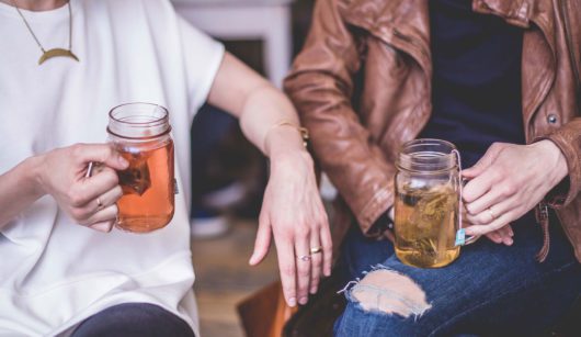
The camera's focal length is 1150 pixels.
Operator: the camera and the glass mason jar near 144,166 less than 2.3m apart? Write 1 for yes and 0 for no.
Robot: 1
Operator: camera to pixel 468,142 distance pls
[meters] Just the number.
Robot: 1.41
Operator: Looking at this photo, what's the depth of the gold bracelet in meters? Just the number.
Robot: 1.38
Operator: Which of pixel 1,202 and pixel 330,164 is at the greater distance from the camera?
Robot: pixel 330,164
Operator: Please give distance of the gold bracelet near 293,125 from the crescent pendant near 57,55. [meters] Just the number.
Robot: 0.29
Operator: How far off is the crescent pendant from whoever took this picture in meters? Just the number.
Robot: 1.30
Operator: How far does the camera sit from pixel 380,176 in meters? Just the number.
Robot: 1.41
